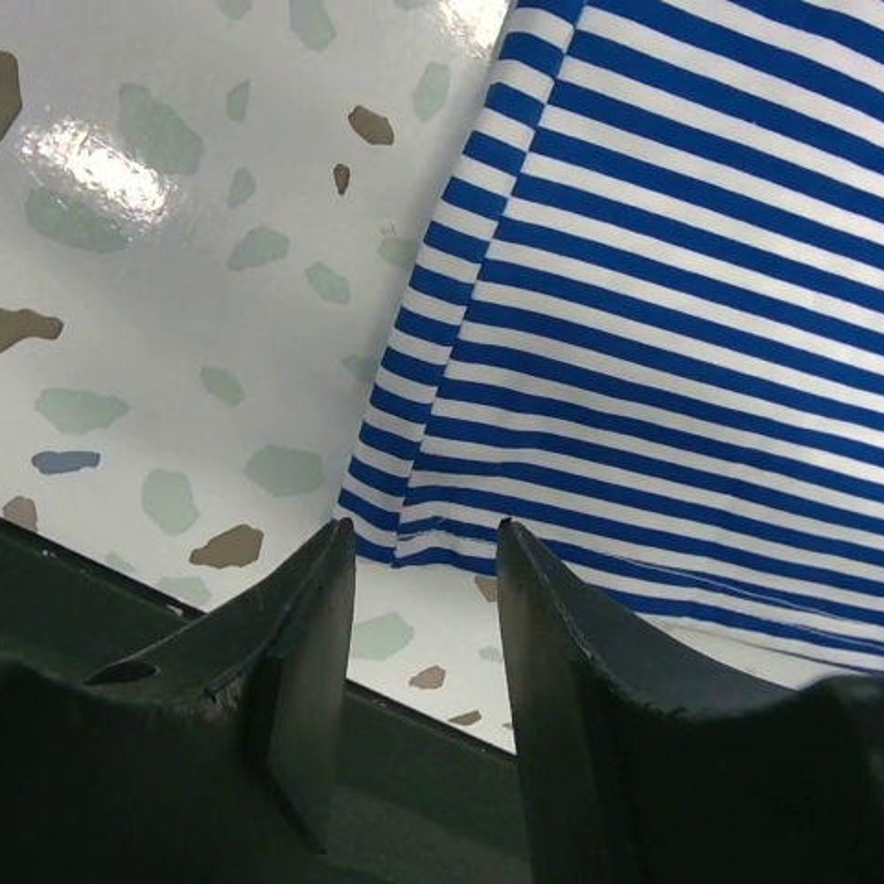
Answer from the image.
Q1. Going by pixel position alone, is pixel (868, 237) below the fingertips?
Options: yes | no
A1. no

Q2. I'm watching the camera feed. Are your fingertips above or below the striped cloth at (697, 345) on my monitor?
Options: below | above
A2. below

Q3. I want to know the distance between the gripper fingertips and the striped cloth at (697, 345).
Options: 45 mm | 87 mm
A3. 87 mm

